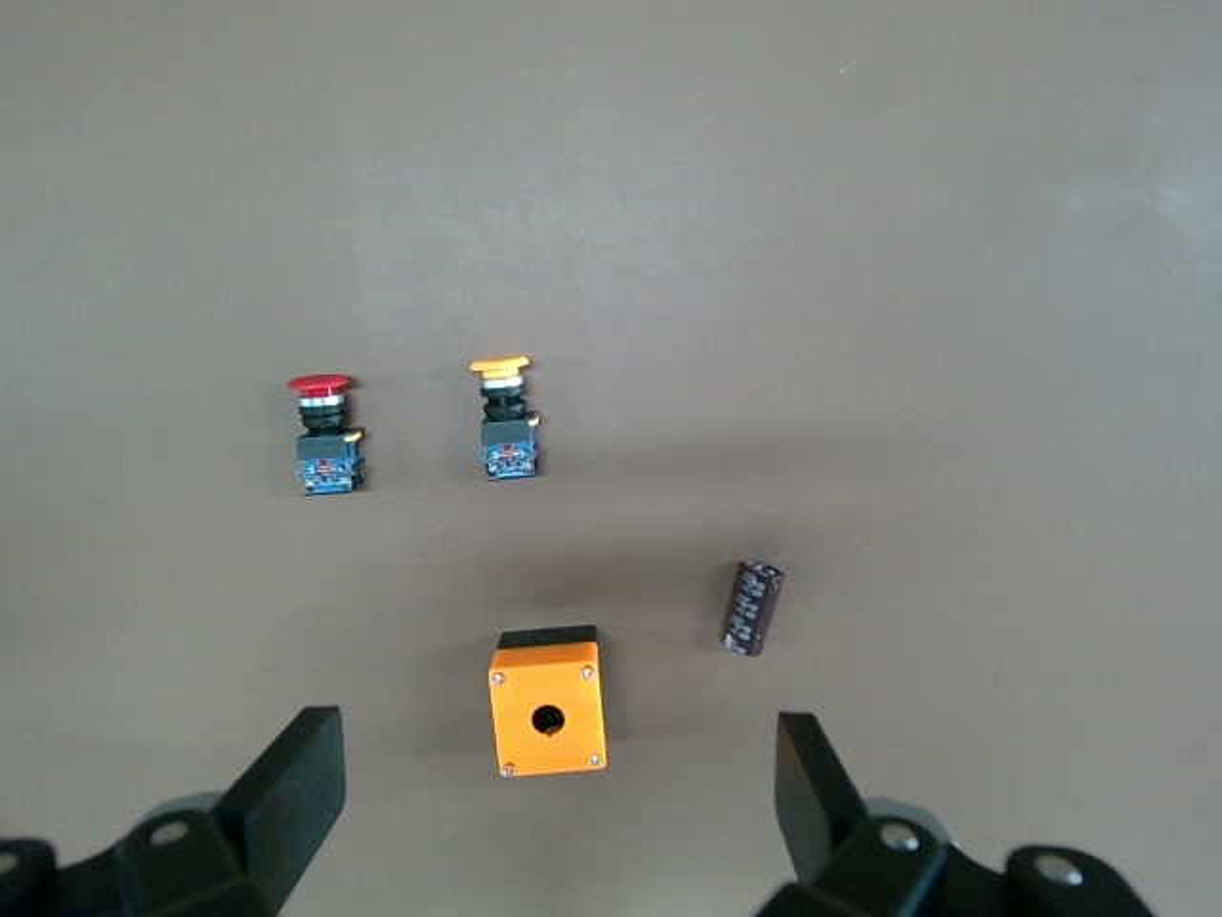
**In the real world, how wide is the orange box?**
about 7.3 cm

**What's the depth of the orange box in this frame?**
about 48.3 cm

